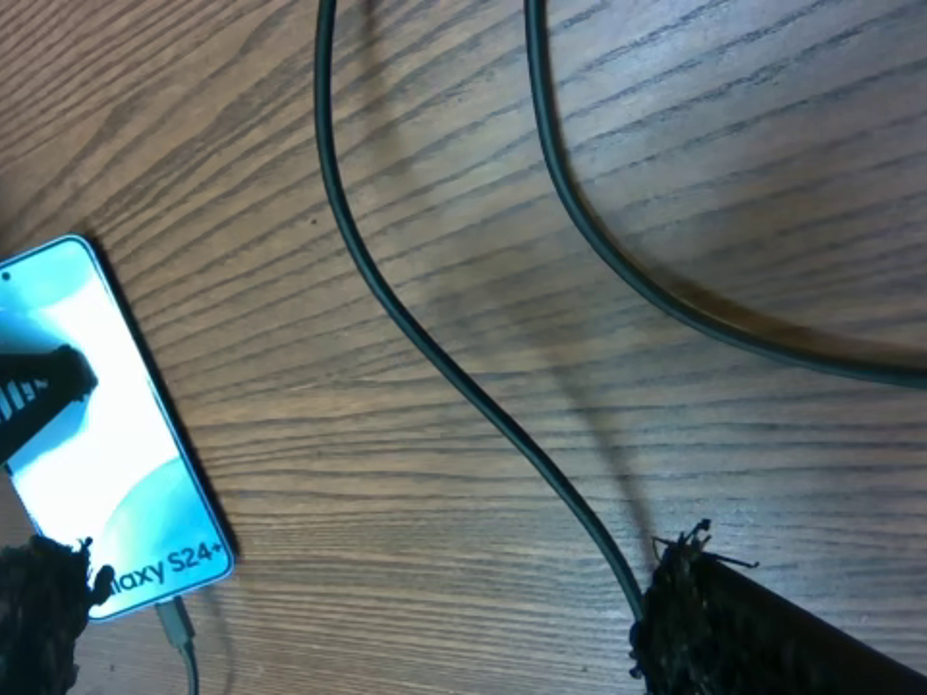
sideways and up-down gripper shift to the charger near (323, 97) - Left by 15 millimeters / up by 61 millimeters
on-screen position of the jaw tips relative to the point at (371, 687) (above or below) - Above
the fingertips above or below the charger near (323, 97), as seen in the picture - Below
